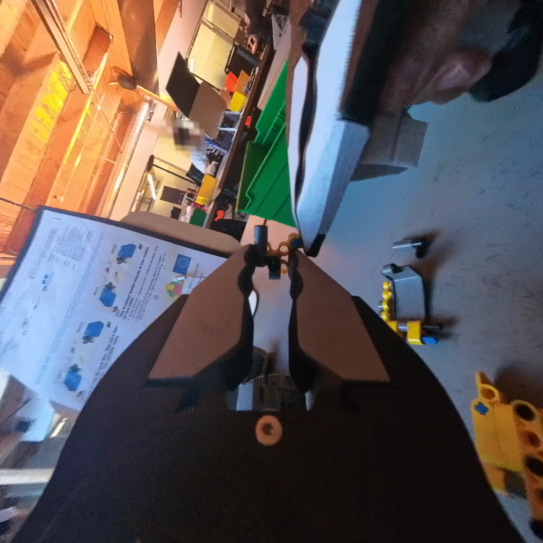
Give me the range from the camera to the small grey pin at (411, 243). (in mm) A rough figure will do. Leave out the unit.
171
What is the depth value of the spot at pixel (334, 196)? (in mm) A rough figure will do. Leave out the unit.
106
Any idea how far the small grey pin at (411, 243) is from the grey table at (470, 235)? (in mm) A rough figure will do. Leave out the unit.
34
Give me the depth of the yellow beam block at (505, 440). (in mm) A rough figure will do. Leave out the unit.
90
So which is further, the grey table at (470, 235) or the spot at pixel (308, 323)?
grey table at (470, 235)
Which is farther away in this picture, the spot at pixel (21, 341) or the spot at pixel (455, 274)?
spot at pixel (21, 341)
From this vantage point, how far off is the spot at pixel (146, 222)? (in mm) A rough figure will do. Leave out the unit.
392
